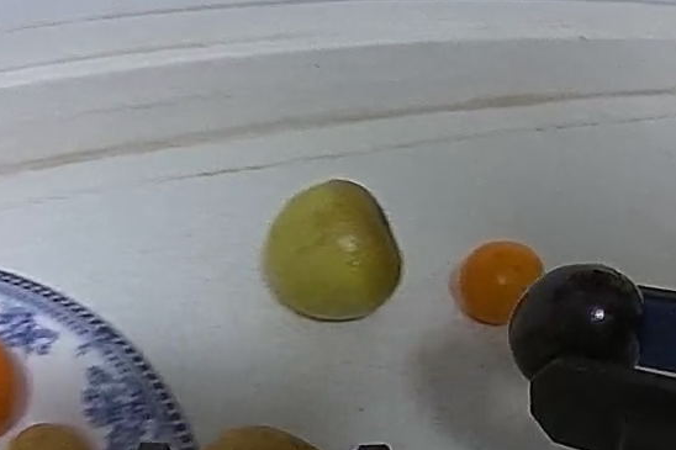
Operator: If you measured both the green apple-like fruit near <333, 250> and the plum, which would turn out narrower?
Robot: plum
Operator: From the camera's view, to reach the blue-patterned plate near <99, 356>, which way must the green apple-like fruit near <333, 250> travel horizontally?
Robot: left
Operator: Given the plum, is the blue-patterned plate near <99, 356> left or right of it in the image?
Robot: left
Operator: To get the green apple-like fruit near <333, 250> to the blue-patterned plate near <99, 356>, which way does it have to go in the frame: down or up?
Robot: down
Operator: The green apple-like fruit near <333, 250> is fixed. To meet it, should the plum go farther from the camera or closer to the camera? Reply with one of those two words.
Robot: farther
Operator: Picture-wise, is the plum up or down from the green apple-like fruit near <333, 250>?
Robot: down
